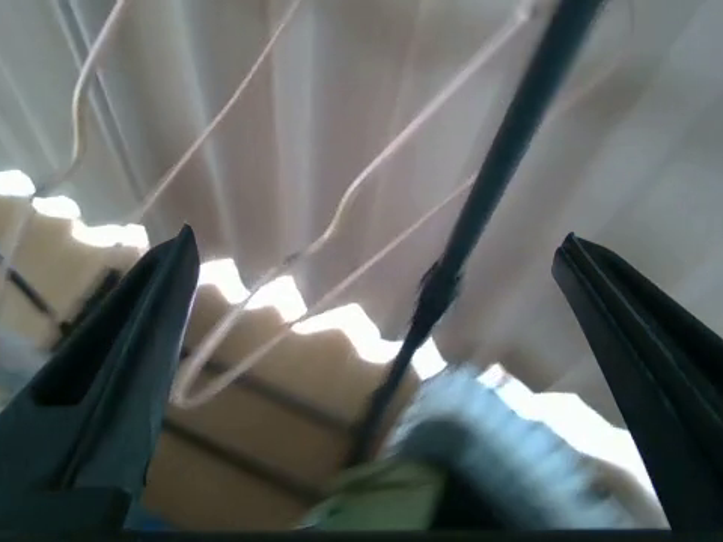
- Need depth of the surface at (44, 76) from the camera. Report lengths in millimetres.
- 868 millimetres
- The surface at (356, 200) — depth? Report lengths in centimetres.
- 88.1 centimetres
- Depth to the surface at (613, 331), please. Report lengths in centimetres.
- 16.3 centimetres
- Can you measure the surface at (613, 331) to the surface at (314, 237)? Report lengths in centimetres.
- 87.8 centimetres
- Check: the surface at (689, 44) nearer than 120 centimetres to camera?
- yes
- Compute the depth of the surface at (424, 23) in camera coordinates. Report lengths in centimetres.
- 58.5 centimetres
